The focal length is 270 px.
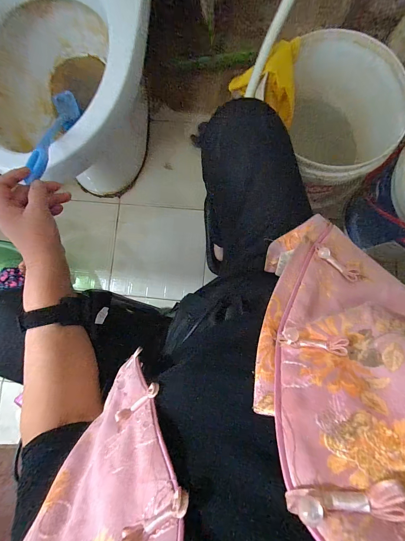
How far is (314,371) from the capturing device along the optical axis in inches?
6.48

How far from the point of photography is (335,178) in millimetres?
538

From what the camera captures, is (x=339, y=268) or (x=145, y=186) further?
(x=145, y=186)

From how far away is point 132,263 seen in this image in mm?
850

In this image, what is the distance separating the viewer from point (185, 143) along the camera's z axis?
87.7cm

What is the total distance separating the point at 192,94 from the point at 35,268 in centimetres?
81.9

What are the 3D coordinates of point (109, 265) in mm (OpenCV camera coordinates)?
(-304, -15, 871)

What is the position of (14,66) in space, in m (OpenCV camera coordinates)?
(-0.428, -0.464, 0.606)

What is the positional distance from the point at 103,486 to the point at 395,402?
19.2cm

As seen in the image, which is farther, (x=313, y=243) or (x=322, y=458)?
(x=313, y=243)

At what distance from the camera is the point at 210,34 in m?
0.791

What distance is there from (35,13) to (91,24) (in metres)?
0.119

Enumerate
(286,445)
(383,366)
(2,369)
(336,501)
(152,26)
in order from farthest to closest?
(152,26) → (2,369) → (383,366) → (286,445) → (336,501)

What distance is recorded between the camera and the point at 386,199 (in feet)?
2.114

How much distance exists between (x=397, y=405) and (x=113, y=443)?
195 millimetres

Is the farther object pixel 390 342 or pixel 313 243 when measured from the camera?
pixel 313 243

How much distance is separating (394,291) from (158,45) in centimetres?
91.0

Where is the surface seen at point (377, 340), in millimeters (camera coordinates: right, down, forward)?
(115, 46, 174)

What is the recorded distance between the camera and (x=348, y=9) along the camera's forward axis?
75.2 cm

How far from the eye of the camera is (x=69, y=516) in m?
0.187

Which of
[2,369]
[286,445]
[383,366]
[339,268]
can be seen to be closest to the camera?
[286,445]

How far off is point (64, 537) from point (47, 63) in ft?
2.932

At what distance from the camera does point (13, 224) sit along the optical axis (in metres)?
0.320
